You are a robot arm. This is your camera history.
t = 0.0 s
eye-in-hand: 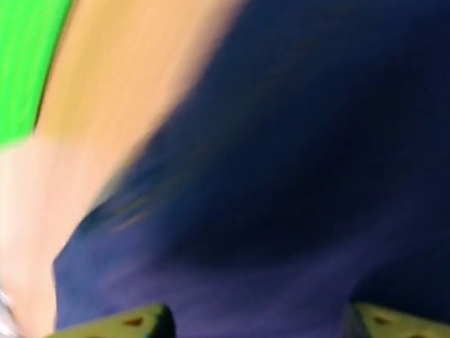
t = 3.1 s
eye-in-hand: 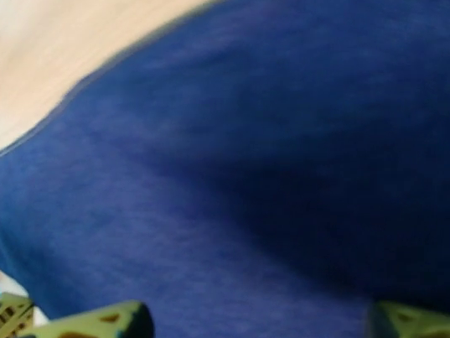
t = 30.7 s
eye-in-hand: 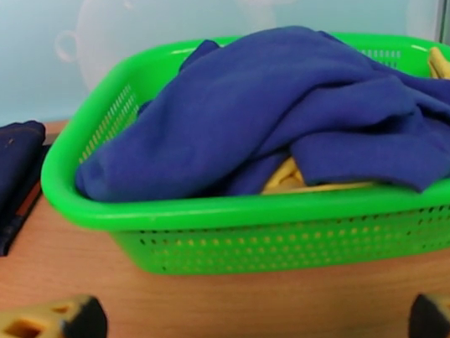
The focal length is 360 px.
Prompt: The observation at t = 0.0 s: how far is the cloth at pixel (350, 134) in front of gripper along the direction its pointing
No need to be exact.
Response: 4 centimetres

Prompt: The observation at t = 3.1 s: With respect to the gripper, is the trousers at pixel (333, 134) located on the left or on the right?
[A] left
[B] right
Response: [B] right

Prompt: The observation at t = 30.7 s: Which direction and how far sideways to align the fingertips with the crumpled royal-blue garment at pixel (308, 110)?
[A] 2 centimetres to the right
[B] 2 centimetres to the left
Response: [A] 2 centimetres to the right

